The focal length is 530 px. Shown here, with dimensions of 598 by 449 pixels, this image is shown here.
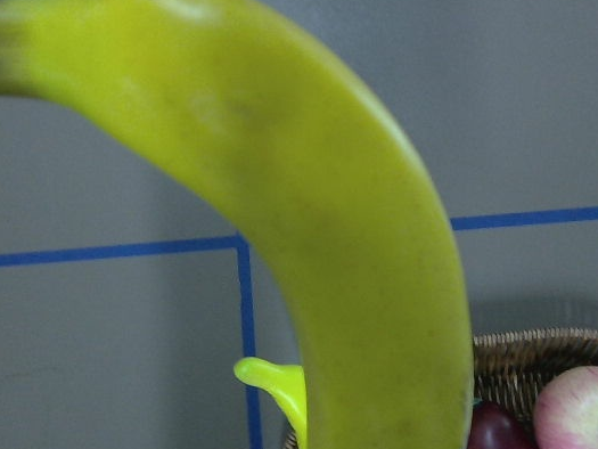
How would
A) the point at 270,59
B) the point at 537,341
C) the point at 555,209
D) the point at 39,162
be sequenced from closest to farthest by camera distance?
the point at 270,59
the point at 537,341
the point at 555,209
the point at 39,162

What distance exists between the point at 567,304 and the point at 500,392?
8.5cm

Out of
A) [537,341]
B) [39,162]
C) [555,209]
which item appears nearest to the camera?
[537,341]

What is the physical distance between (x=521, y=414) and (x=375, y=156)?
0.365 m

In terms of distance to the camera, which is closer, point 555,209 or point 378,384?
point 378,384

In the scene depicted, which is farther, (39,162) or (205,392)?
(39,162)

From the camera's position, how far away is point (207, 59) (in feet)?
0.276

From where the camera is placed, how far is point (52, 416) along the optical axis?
434 millimetres

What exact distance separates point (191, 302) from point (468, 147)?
25.4 cm

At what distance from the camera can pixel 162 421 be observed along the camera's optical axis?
0.423m

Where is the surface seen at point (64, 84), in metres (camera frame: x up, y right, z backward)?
(0.024, -0.040, -0.092)

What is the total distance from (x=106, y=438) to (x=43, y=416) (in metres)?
0.056

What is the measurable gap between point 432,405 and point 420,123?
34.9 centimetres

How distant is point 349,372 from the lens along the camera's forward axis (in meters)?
0.097

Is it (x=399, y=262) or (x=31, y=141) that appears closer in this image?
(x=399, y=262)

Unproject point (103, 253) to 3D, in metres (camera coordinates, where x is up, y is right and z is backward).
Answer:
(-0.024, -0.161, -0.440)

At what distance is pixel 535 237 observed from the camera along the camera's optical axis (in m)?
0.400

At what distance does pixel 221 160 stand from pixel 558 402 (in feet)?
1.055

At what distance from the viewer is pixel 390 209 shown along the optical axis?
8.9cm

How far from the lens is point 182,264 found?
1.416ft

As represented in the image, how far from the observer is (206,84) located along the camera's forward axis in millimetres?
84

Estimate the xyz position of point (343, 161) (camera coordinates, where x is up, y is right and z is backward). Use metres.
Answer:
(0.010, 0.007, -0.087)

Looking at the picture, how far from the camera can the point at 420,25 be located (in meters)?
0.424
